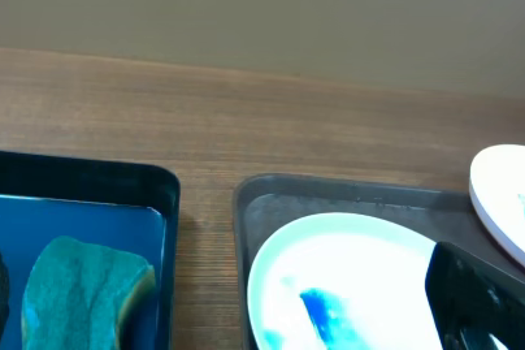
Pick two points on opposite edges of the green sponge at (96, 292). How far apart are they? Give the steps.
Actual size ≈ 7.6 cm
Edges: (25, 292), (153, 292)
Size in the image = 153 - 25 = 128 px
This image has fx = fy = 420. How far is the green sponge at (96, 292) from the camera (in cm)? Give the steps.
Distance from the camera = focal length × actual size / size in the image = 420 × 7.6 / 128 = 24.9 cm
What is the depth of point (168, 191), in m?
0.332
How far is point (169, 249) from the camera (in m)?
0.302
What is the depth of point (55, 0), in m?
0.547
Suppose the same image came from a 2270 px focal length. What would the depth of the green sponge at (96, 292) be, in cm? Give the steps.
Distance from the camera = focal length × actual size / size in the image = 2270 × 7.6 / 128 = 134.8 cm
